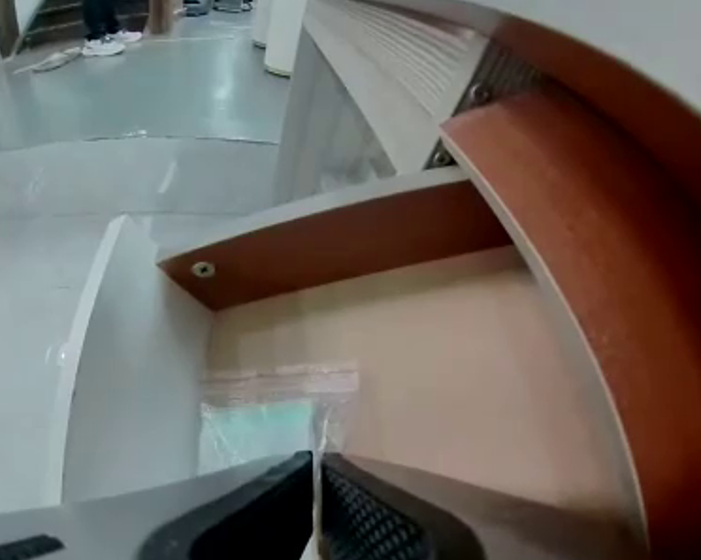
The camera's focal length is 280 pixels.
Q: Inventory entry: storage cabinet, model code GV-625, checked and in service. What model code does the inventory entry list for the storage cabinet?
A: GV-625
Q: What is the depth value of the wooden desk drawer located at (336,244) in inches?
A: 5.5 in.
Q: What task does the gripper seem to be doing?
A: Handling a bag at a drawer
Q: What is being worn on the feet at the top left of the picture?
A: White sneakers
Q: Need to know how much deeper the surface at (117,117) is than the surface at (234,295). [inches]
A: 21.7 in.
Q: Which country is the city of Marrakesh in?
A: Marrakesh is in Morocco.
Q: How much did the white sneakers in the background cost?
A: The photo doesn't show what they cost, so I can't tell.
